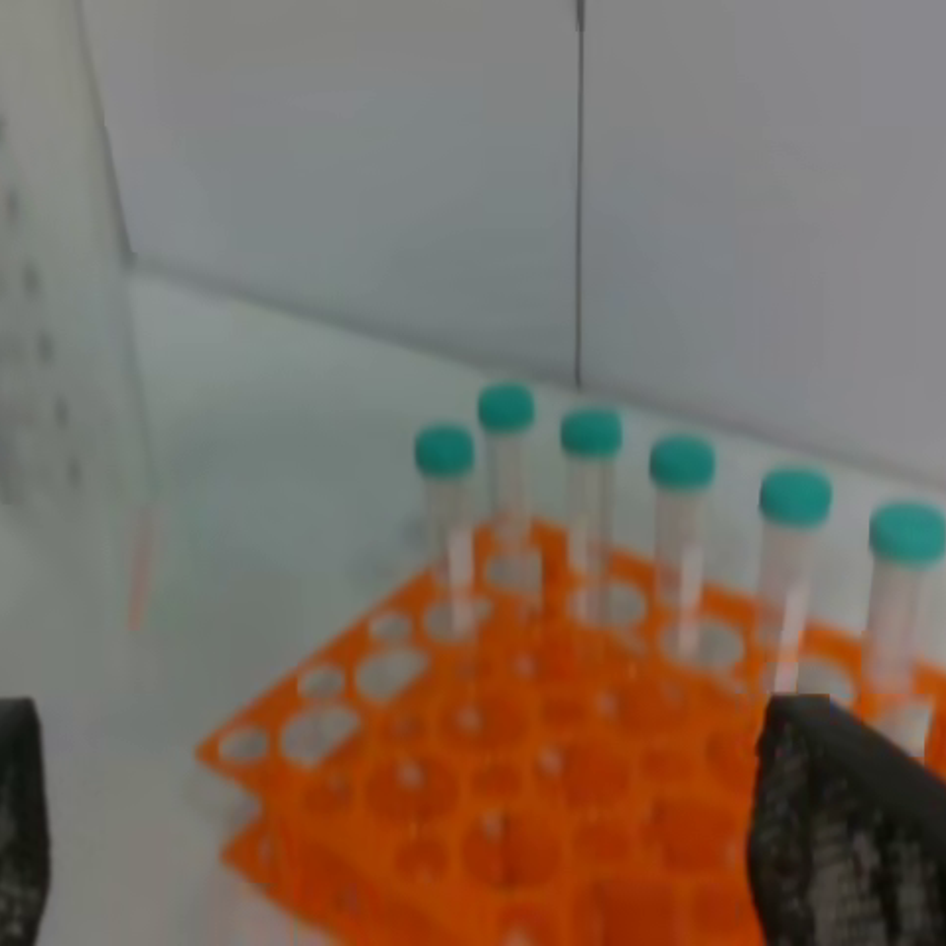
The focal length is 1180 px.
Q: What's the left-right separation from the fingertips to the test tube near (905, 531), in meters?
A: 0.160 m to the right.
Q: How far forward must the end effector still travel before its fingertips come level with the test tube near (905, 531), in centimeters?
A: 22.3 cm.
